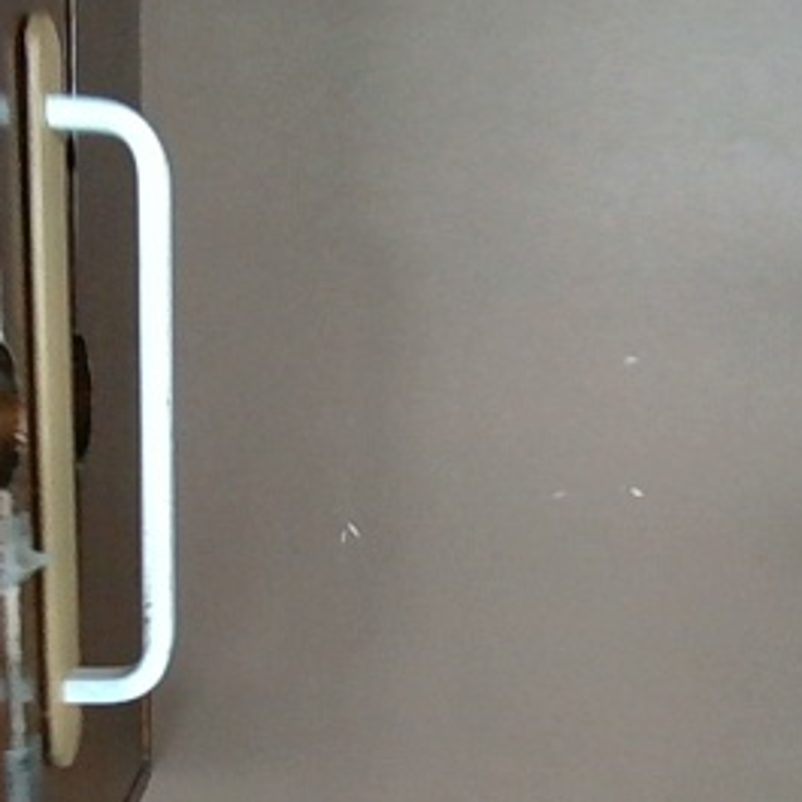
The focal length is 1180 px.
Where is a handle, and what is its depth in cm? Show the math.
Pixel: (49, 116)
Edges: (95, 99), (115, 704)
Size in pixels = sqrt((115 - 95)^2 + (704 - 99)^2) = 605 px
Physical size: about 16.5 cm
Depth = focal length * physical size / size in pixels = 1180 * 16.5 / 605 = 32.2 cm
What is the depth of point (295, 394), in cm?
48.2
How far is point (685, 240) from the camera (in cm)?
47.7
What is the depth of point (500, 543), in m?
0.501
